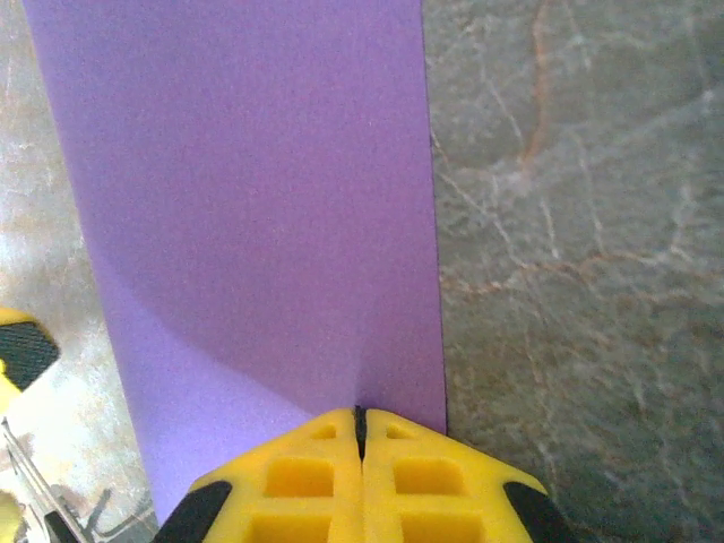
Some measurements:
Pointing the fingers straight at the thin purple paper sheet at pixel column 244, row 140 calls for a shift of 27mm to the left and 55mm up.
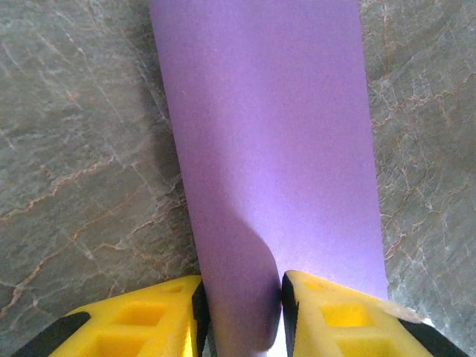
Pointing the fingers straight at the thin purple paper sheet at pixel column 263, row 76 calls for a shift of 8mm to the right and 61mm up.
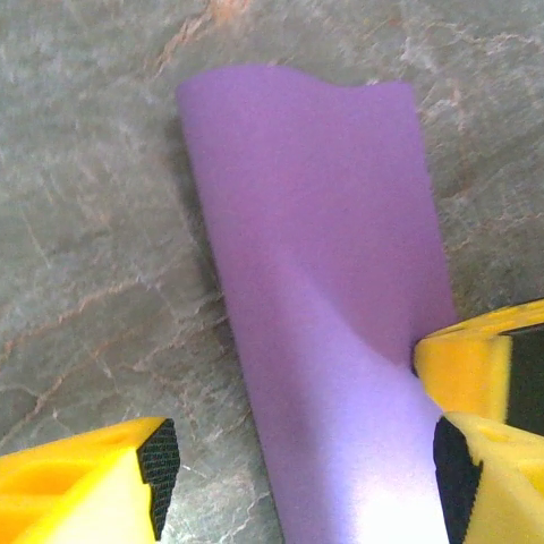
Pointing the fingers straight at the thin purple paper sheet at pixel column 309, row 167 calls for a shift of 3mm to the right and 42mm up.
